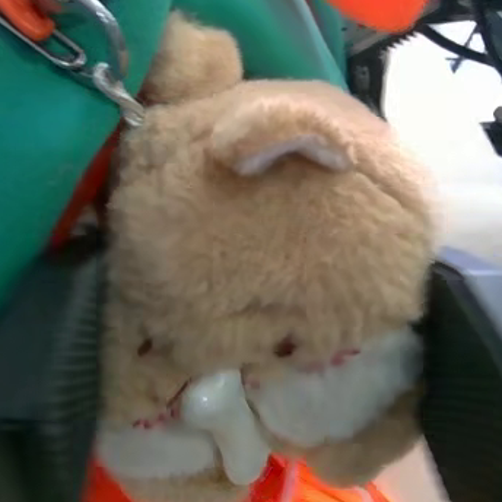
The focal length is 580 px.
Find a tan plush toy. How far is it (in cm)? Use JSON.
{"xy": [257, 283], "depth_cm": 8.1}
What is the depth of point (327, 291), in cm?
7.9
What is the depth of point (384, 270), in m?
0.080
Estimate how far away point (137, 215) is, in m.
0.083
